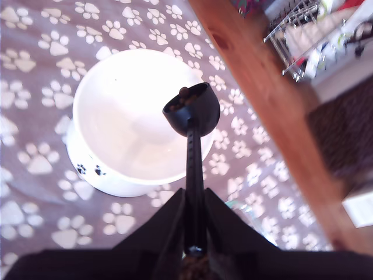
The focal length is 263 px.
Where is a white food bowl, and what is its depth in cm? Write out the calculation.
Pixel: (117, 116)
Edges: (118, 196), (145, 49)
Apparent span = sqrt((145 - 118)^2 + (196 - 49)^2) = 149 px
True span: about 14.5 cm
Depth = focal length * true span / apparent span = 263 * 14.5 / 149 = 25.6 cm
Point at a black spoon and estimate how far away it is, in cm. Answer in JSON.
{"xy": [192, 108], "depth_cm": 19.4}
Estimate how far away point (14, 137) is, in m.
0.24
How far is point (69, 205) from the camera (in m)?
0.24
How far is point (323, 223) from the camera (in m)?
0.43
